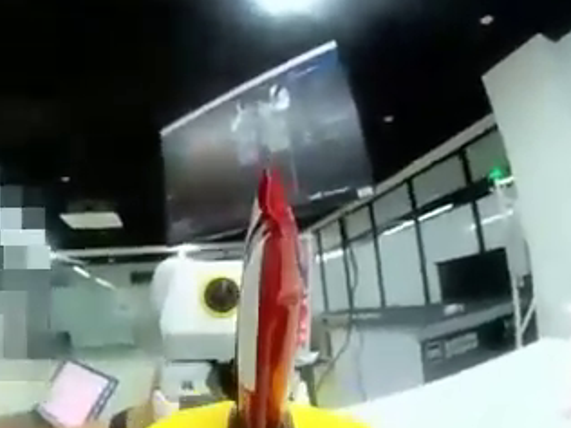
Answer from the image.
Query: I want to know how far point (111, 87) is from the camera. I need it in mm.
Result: 2411 mm
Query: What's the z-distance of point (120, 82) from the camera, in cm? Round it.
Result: 239 cm
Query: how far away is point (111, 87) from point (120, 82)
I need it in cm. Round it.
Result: 9 cm
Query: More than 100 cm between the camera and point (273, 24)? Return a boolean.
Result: True
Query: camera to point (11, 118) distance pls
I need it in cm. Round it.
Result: 241 cm
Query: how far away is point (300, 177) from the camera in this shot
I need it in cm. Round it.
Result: 80 cm
